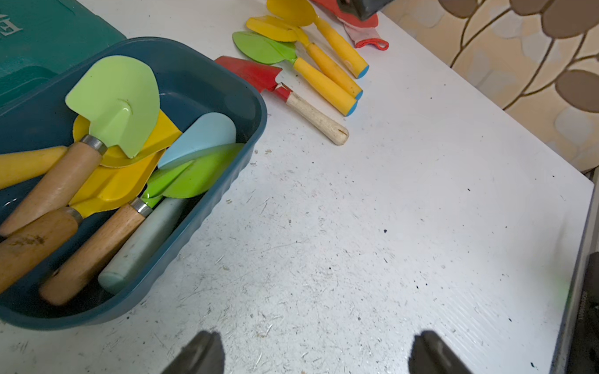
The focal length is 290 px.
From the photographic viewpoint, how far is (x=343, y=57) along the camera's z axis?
455 mm

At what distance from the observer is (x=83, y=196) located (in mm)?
261

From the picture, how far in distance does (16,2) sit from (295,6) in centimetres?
33.3

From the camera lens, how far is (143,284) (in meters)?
0.208

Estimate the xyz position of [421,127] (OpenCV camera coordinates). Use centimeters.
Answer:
(19.0, -8.7, 44.2)

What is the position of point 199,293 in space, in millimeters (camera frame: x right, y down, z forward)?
(-86, 87, 265)

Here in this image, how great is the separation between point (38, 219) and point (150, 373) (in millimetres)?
130

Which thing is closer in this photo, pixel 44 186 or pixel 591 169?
pixel 44 186

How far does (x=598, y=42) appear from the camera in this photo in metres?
0.436

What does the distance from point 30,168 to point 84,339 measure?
0.127 m

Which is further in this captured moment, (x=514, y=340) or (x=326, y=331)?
(x=514, y=340)

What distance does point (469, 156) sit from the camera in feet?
1.424

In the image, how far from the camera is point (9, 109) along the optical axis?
235mm

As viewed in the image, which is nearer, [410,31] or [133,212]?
[133,212]

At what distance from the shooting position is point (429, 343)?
3.28 inches

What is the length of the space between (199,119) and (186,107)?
0.020 m

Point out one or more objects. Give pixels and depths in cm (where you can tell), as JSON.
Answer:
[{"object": "table", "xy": [399, 190], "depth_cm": 37.1}, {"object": "box", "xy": [217, 194]}]

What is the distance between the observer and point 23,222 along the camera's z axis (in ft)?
0.714
